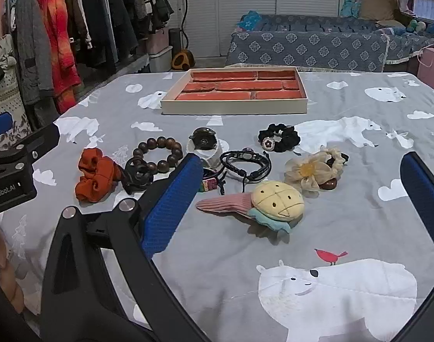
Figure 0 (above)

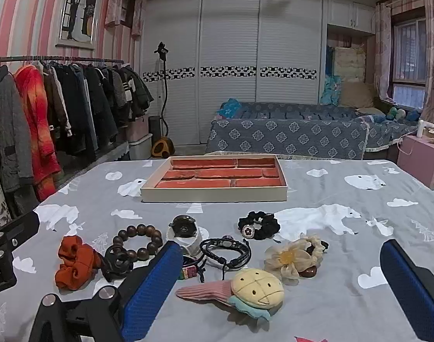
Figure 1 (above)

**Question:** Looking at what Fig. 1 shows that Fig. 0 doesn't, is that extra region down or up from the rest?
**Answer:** up

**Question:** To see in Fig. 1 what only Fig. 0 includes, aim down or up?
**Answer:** down

